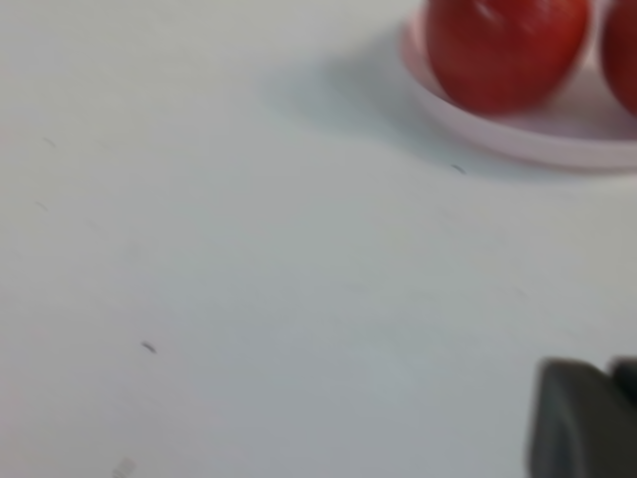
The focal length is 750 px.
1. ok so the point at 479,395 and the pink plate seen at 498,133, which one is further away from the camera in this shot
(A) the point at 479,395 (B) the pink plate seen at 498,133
(B)
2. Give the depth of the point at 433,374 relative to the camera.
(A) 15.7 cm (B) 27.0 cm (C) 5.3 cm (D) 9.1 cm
(B)
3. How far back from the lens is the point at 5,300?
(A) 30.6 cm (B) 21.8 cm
(A)
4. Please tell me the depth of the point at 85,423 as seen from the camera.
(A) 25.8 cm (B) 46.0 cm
(A)
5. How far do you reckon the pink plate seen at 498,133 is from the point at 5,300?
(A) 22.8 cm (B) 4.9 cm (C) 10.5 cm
(A)
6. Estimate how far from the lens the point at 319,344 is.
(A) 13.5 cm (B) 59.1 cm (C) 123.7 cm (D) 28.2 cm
(D)
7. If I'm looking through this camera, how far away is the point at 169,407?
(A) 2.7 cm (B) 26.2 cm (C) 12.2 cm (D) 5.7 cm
(B)
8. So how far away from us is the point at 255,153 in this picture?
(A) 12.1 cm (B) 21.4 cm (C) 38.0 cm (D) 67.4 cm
(C)
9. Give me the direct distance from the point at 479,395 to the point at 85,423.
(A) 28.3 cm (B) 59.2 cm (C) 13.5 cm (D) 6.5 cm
(C)
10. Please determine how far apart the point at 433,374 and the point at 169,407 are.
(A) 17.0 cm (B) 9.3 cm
(B)
